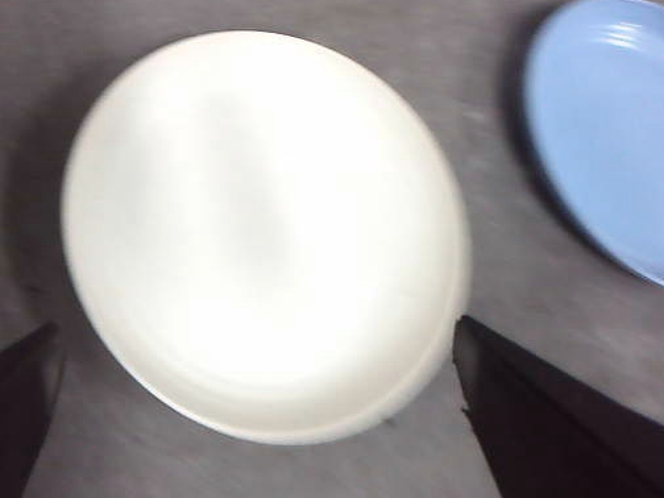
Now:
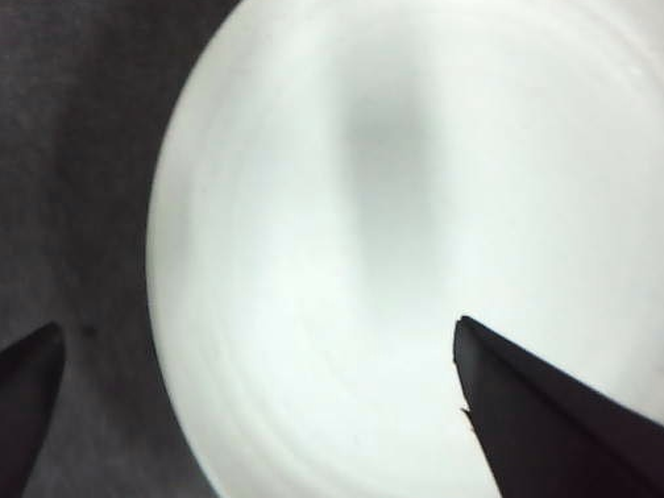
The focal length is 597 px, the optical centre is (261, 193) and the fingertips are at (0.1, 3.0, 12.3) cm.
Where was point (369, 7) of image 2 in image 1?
[209, 83]
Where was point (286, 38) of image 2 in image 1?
[157, 100]
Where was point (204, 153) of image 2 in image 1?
[100, 172]
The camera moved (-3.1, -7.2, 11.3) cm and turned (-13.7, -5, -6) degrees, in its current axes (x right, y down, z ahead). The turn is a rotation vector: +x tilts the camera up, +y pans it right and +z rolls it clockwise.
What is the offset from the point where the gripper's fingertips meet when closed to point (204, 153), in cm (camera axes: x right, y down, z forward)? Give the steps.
In image 1: (100, 172)
Lens distortion: small
With the camera's turn undone = (100, 172) rotated by (13.7, 5, 6) degrees = (160, 12)
Shift in y = 12 − 153 = -141 px
Pixels from centre = 12 − 193 = -181 px
Depth = (focal length × move down − pixels from centre × move ahead) / shift = (597 × (-7.2) − (-181) × 11.3) / (-141) = (-4298.4 − (-2045.3)) / (-141) = -2253.1 / (-141) = 16.0 cm
Right of the camera = (x − centre x) × depth / focal length = (204 − 261) × 16.0 / 597 = -1.5 cm
Down from the camera = (y − centre y) × depth / focal length = (153 − 193) × 16.0 / 597 = -1.1 cm
Offset = (right, down, depth) − fingertips = (-1.5, -1.1, 16.0) − (0.1, 3.0, 12.3) = (-1.6, -4.1, 3.7) cm
Would the fingertips close on that exact spot? no
